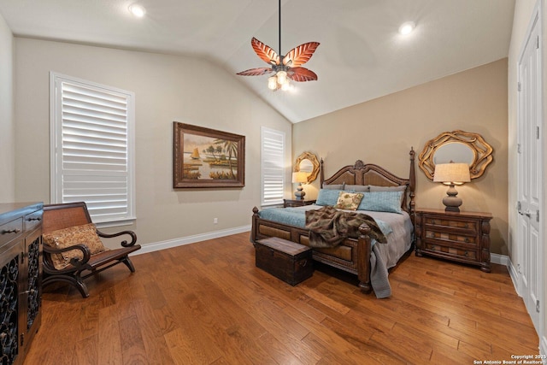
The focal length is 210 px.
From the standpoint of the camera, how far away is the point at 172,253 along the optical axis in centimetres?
334

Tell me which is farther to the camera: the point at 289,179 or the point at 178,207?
the point at 289,179

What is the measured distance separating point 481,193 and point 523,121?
1469 millimetres

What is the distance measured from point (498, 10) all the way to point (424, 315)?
11.2 feet

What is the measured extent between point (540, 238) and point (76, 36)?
5069 mm

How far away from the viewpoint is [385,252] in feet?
7.71

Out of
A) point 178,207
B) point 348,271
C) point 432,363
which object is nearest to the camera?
point 432,363

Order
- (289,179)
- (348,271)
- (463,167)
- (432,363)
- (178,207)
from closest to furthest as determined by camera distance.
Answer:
(432,363) < (348,271) < (463,167) < (178,207) < (289,179)

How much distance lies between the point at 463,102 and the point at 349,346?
375 cm

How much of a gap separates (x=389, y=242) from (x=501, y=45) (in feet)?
9.84

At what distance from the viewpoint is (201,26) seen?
2984mm

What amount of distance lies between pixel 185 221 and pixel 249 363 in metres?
2.91

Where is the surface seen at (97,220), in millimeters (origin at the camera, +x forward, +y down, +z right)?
(2947, 548, -2514)

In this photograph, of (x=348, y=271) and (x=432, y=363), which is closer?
(x=432, y=363)

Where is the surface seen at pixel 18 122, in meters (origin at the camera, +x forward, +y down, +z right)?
(2.46, -0.71, -3.03)

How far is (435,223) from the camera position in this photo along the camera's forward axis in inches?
116

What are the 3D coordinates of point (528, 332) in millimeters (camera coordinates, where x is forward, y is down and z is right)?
(1558, 1132, 1920)

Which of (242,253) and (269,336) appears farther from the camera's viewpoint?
(242,253)

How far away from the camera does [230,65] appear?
164 inches

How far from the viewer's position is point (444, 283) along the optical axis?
91.8 inches

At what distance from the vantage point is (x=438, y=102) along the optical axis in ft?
11.1

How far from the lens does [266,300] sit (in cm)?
202

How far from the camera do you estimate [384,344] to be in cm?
147
